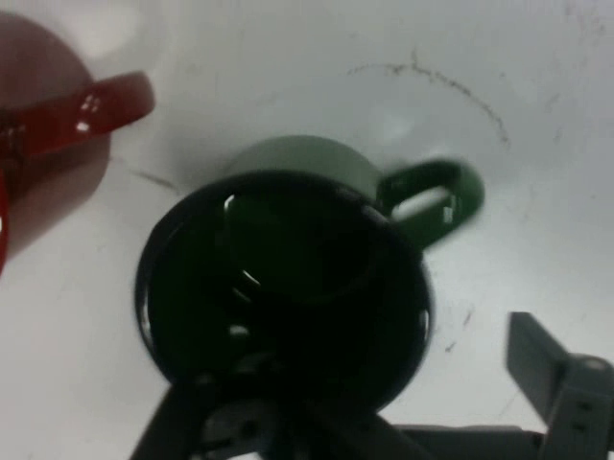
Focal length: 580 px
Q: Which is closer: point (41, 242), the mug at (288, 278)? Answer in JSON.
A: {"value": "mug at (288, 278)"}
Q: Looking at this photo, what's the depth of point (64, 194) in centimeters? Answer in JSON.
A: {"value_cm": 20.9}
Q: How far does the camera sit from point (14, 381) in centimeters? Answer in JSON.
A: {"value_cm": 30.1}
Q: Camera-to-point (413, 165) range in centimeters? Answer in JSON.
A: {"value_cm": 23.5}
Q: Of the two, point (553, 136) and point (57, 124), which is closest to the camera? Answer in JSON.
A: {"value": "point (57, 124)"}
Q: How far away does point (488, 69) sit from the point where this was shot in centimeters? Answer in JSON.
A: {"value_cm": 21.8}
